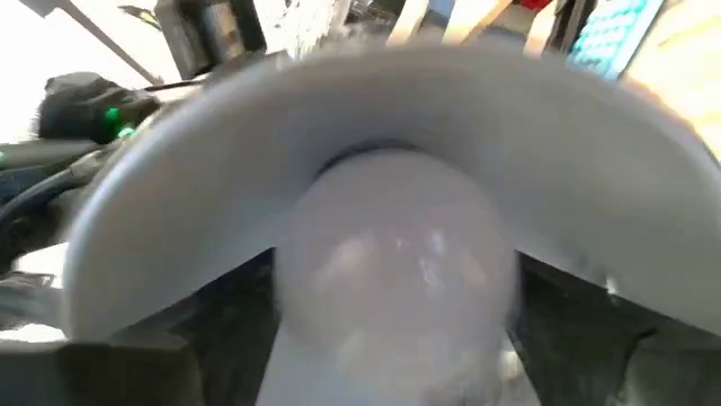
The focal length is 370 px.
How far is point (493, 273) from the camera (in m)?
0.091
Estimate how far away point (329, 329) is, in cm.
8.9
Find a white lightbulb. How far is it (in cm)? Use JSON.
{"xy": [393, 259], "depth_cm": 8.7}
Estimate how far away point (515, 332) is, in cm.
9.5
